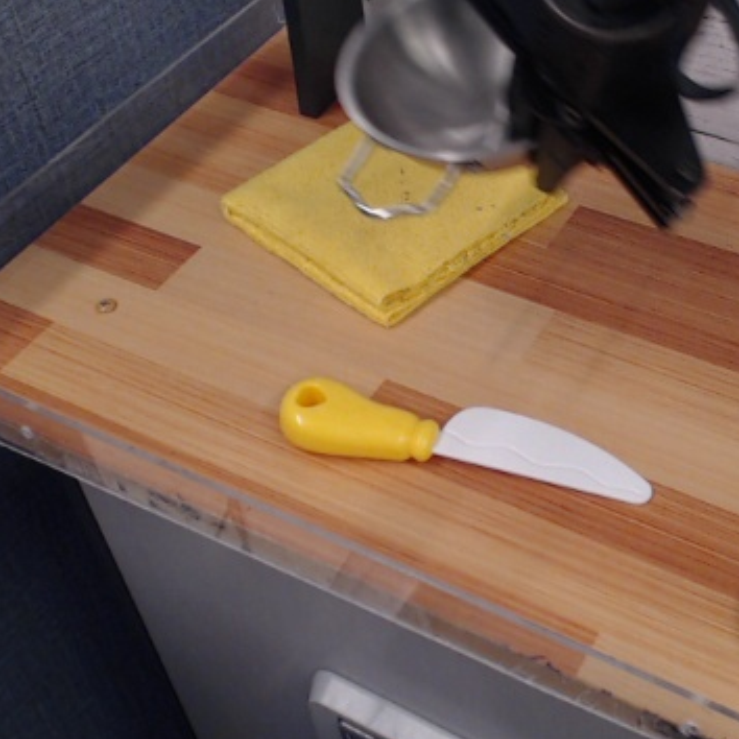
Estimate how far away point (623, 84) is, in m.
0.372
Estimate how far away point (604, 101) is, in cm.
36.9
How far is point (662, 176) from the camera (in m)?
0.366
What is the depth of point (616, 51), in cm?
34.5
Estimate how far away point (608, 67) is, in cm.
35.2
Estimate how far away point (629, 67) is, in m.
0.365
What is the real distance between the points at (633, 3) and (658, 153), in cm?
5.4
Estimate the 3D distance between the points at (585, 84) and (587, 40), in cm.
1.9
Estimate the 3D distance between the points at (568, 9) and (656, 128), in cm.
5.6
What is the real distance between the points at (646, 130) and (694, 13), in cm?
3.6
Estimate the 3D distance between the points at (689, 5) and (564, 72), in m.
0.040
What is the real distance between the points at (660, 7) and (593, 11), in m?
0.018
